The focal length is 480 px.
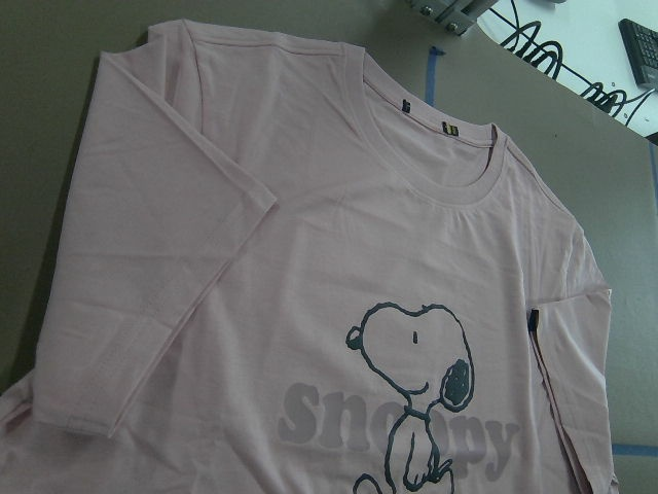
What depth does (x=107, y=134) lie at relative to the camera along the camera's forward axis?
278mm

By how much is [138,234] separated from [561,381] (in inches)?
14.84

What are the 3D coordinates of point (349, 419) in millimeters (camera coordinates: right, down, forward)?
(13, 112, 315)

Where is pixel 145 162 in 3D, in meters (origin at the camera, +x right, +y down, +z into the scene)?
(-0.110, -0.052, 0.286)

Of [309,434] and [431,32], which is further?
[431,32]

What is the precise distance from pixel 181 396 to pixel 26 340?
83 mm

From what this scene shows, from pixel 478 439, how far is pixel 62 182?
33.6 centimetres

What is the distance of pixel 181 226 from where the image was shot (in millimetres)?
286

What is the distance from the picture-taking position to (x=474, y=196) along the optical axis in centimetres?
43.4

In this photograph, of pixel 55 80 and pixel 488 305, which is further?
pixel 488 305

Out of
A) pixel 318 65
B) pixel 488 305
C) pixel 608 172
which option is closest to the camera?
pixel 318 65

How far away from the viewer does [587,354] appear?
0.46 metres

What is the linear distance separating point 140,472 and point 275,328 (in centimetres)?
10.7

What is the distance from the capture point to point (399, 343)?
35.2 cm

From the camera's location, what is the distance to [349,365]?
1.067 feet

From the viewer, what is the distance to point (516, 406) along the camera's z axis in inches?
15.67

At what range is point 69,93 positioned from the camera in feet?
0.90

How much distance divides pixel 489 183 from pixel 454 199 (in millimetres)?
53

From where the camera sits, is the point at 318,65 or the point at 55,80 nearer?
the point at 55,80

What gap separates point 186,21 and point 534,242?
35.9cm

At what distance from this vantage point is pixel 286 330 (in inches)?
12.09

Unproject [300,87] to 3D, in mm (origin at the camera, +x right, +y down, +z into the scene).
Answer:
(-22, -122, 361)

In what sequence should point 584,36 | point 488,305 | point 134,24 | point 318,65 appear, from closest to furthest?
point 134,24 → point 318,65 → point 488,305 → point 584,36
